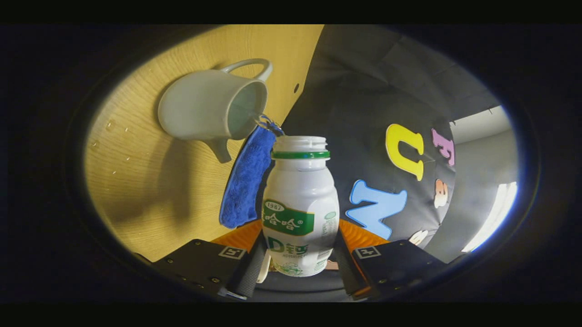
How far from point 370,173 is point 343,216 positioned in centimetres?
23.1

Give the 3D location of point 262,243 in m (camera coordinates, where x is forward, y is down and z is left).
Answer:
(0.109, 0.060, 0.020)

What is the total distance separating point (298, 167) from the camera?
0.294 ft

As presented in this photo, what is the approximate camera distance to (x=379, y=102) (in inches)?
23.88

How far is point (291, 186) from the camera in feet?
0.29

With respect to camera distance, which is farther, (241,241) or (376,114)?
(376,114)

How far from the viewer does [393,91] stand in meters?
0.56

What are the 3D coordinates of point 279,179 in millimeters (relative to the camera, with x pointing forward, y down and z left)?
(94, 1, 5)

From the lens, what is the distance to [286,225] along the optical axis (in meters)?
0.09

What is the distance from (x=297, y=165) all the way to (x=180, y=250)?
0.326ft

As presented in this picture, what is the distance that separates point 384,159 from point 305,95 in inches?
20.96

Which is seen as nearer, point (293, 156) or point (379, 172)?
point (293, 156)

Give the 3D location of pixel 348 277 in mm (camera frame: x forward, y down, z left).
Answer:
(69, 72, -38)

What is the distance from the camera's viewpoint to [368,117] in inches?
25.43

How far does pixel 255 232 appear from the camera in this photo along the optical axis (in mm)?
112

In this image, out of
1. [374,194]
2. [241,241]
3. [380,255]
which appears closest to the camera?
[380,255]

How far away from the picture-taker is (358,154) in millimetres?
582

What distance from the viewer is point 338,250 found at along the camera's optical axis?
0.335 feet

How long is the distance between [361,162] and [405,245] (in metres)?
0.57

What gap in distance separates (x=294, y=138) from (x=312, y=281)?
635 millimetres

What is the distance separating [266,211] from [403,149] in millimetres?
778

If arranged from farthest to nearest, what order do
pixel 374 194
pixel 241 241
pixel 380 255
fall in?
pixel 374 194, pixel 241 241, pixel 380 255

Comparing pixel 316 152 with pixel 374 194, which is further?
pixel 374 194
